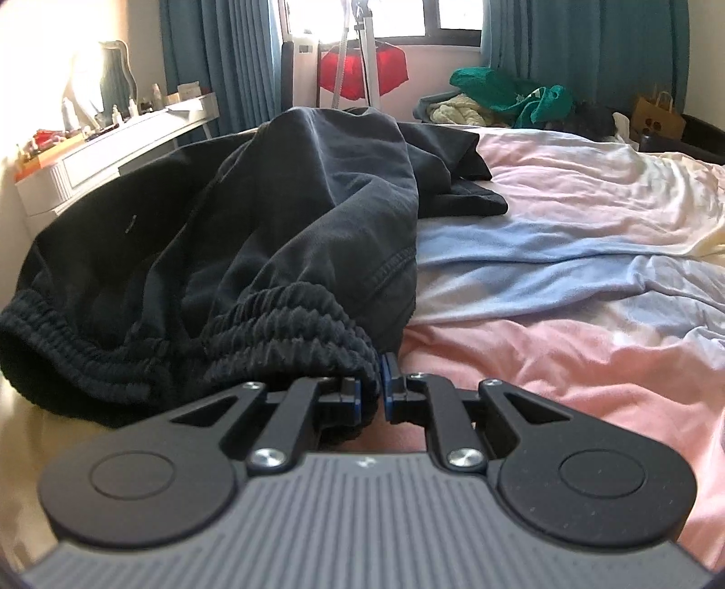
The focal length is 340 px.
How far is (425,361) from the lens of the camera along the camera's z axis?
0.748 ft

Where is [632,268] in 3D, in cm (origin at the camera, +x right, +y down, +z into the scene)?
(26.4, -1.7, 26.7)

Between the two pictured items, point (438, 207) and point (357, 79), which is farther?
point (357, 79)

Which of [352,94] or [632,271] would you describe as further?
[352,94]

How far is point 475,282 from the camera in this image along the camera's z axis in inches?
10.85

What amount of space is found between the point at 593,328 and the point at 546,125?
1.261 m

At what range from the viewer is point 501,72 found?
1.337 m

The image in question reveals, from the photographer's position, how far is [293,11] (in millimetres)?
1542

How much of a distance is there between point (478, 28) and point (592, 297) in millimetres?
1908

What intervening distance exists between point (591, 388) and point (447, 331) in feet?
0.365

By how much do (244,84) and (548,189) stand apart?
6.510 ft

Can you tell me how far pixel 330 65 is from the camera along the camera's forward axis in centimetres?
124.6

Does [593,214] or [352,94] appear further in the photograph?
[352,94]

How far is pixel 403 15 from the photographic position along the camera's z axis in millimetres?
1485

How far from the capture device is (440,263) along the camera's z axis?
0.988 ft

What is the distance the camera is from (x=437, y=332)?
0.784 feet

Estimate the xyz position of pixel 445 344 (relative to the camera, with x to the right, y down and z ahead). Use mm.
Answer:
(53, 41, 232)

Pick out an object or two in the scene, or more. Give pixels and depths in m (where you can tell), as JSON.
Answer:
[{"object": "white dressing table", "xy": [113, 145], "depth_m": 1.093}, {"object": "red garment", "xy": [389, 70], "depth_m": 1.262}, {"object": "paper bag", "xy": [657, 116]}, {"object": "ribbed elastic waistband", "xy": [290, 326]}]
